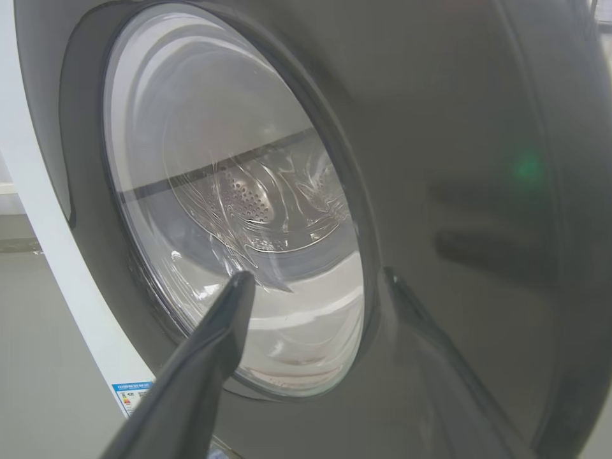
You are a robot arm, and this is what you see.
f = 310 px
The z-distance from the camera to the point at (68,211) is 372 mm.
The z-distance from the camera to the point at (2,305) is 865 mm.
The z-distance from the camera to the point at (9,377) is 671 mm.
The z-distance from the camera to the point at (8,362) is 708 mm.
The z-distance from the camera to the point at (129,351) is 482 mm.
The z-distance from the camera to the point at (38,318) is 839 mm.
